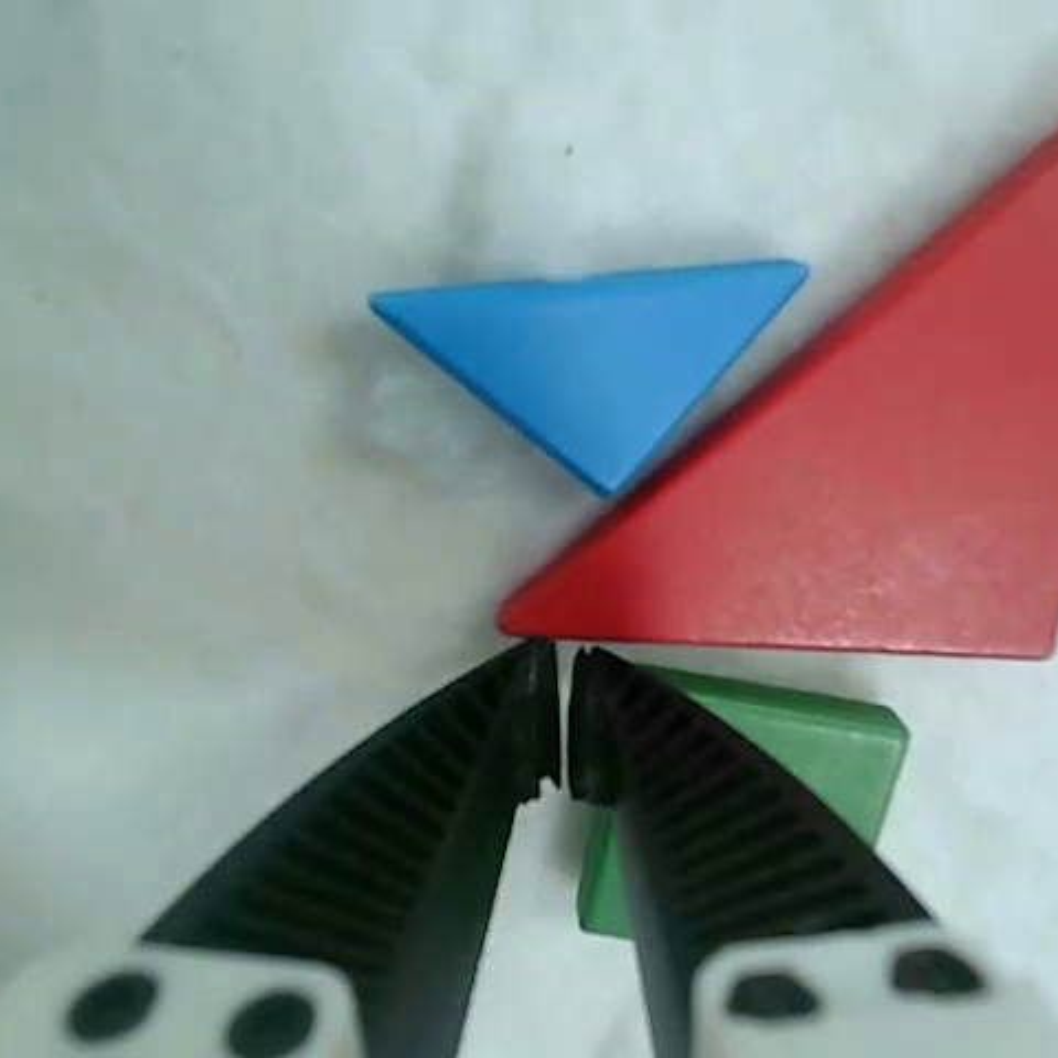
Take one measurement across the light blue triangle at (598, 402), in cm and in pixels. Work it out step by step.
True size ≈ 2.5 cm
Edges: (588, 276), (607, 496)
Size in the image = √((607 − 588)² + (496 − 276)²) = 221 px
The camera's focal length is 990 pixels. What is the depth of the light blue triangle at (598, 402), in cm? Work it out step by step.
Distance from the camera = focal length × true size / size in the image = 990 × 2.5 / 221 = 11.2 cm
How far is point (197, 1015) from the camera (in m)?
0.07
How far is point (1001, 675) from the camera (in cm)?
13.6
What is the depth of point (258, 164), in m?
0.11
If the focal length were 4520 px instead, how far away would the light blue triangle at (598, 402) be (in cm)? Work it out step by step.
Distance from the camera = focal length × true size / size in the image = 4520 × 2.5 / 221 = 51.1 cm
